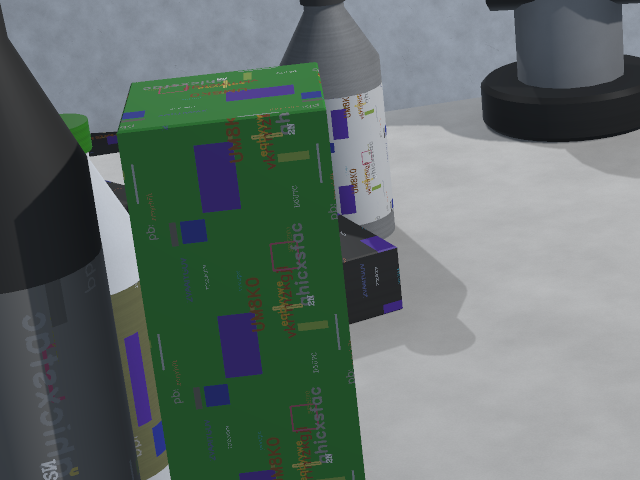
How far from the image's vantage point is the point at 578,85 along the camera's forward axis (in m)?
1.164

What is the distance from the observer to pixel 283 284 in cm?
56.1

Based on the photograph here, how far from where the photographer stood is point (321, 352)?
1.873 feet

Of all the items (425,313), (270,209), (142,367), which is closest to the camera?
(270,209)

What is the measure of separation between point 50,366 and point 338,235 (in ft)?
0.401

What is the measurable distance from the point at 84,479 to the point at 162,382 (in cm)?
5.7

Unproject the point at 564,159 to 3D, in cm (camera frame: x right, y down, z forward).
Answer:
(18.1, -6.0, 111.4)

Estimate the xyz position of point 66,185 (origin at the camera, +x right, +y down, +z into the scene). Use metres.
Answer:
(-0.095, -0.020, 0.565)

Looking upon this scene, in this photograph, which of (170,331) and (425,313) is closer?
(170,331)

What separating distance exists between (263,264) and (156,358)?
5.5 centimetres

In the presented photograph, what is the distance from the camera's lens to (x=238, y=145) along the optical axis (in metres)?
0.541

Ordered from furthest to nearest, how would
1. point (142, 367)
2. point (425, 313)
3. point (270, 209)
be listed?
point (425, 313), point (142, 367), point (270, 209)

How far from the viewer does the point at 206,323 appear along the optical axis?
0.565 meters

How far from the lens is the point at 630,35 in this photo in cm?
338.5

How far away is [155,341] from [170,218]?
49 millimetres

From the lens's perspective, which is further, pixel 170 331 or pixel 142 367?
pixel 142 367

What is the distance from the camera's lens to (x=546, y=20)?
3.779 ft

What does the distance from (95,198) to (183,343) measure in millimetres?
117

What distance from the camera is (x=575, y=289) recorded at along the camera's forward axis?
88.7 cm

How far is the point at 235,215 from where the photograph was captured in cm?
55.0

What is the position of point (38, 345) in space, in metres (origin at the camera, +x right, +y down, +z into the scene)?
(-0.107, 0.040, 0.570)

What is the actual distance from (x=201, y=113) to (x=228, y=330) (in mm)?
82
